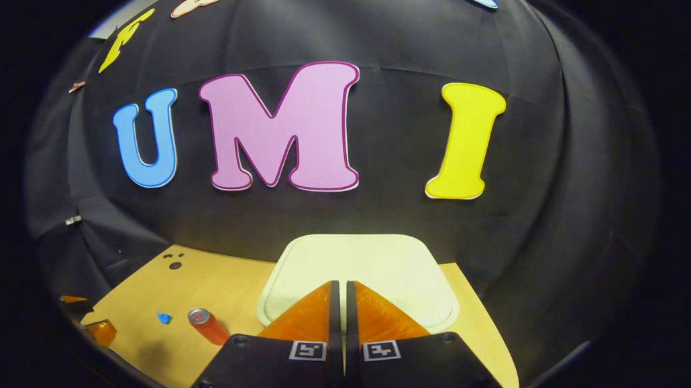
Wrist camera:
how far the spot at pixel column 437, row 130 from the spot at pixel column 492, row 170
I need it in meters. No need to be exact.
0.18 meters
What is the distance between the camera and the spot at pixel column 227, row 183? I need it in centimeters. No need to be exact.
46 centimeters
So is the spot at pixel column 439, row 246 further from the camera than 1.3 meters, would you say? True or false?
False
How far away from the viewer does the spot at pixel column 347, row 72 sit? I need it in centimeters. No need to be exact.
35 centimeters
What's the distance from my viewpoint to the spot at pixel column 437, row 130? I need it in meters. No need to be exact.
0.39 meters
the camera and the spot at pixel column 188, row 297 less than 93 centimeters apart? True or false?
True
